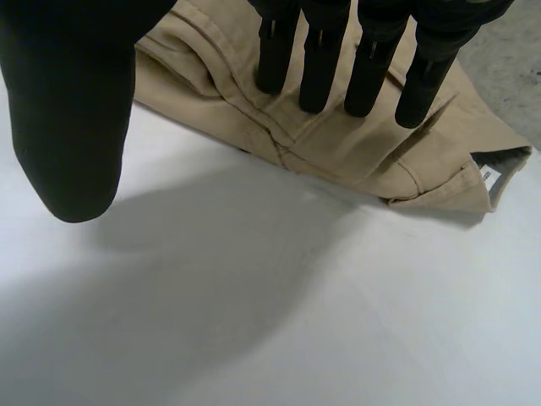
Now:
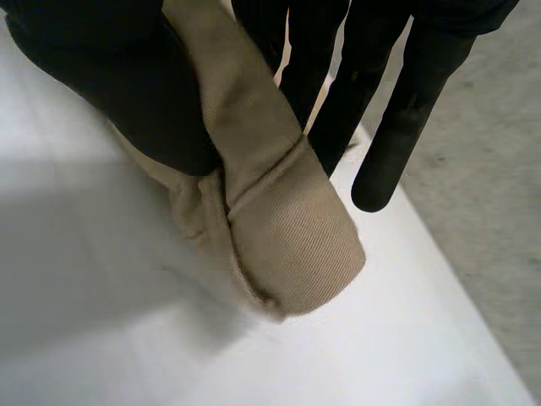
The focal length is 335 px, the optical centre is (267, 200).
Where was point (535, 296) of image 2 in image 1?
out of view
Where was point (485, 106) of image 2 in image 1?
out of view
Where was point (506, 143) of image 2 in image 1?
out of view
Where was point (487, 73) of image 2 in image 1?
out of view
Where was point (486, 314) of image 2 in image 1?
out of view
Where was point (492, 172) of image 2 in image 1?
out of view
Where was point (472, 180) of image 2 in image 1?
out of view
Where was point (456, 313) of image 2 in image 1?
out of view
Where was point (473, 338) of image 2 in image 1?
out of view
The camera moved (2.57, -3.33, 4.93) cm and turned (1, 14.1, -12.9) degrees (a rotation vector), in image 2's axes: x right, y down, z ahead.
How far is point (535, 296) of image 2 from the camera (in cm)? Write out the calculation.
Match in image 1: out of view, so can't triangulate
Depth by eye ≈ 49.3 cm
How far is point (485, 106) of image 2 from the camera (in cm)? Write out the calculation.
Match in image 1: out of view, so can't triangulate
Depth by eye ≈ 50.0 cm
